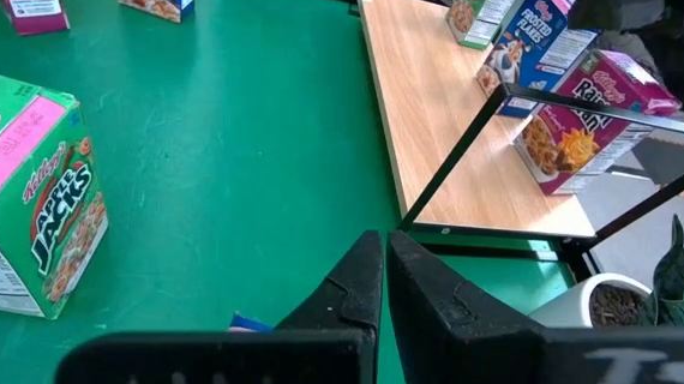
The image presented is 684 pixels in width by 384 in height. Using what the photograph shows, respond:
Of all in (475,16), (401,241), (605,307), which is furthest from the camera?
(475,16)

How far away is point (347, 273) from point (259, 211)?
10.26 inches

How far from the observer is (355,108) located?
0.447 m

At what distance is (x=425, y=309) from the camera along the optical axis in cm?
6.9

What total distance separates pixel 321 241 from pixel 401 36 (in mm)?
301

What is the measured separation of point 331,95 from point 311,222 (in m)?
0.177

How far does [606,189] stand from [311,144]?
0.352 m

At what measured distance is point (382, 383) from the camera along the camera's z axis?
272 millimetres

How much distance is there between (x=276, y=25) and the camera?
507 mm

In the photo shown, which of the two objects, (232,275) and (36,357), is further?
(232,275)

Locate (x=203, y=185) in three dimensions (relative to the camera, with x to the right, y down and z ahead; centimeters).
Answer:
(-11.5, -0.6, 33.0)

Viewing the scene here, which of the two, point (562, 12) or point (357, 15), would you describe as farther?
point (357, 15)

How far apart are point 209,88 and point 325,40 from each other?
18.7 cm

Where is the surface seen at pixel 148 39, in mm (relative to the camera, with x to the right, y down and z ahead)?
(-209, -165, 425)

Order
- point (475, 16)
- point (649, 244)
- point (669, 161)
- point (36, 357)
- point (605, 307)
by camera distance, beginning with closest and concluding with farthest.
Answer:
point (36, 357) < point (605, 307) < point (649, 244) < point (475, 16) < point (669, 161)

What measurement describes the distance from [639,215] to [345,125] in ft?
0.930

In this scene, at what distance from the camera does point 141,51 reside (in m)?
0.409

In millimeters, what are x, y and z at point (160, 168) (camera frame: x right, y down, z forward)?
(-151, -20, 329)

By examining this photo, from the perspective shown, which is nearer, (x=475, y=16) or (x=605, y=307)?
(x=605, y=307)

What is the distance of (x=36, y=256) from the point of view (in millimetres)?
200

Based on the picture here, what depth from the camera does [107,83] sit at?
0.371 meters

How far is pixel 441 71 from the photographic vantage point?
0.465m

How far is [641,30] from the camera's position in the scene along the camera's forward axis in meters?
0.283
